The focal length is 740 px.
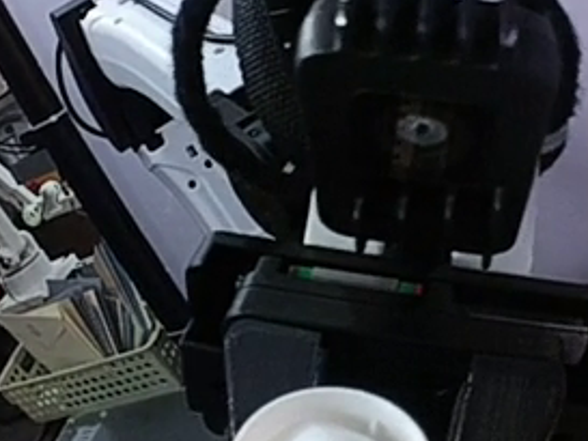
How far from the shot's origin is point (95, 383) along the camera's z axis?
2.961ft

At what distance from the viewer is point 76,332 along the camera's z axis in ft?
2.851

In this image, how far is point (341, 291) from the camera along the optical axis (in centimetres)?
15.7

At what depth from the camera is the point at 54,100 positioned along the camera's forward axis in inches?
29.13

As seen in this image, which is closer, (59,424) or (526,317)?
(526,317)

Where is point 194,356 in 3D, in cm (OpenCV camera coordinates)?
(-2.4, 3.3, 17.8)

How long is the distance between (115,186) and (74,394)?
31.8 centimetres

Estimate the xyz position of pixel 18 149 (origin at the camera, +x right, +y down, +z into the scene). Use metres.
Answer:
(-0.377, -0.092, 0.960)

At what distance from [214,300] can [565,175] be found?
575 mm

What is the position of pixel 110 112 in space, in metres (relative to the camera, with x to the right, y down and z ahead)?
(-0.123, -0.071, 0.482)

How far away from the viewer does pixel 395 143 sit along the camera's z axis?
0.111m

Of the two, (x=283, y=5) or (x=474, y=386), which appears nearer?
(x=474, y=386)

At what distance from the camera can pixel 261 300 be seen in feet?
0.508

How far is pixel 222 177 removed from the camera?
49.7 centimetres

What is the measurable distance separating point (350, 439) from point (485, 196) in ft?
0.179

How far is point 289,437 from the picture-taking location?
76mm

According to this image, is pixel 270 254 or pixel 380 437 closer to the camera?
pixel 380 437

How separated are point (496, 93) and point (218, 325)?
0.097 m

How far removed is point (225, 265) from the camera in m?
0.169

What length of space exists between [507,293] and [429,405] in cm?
3.1

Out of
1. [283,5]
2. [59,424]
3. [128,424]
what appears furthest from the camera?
[59,424]

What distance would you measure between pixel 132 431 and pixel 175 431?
0.242 ft

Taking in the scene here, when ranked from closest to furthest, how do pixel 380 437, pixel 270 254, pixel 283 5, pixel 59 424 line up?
pixel 380 437, pixel 270 254, pixel 283 5, pixel 59 424
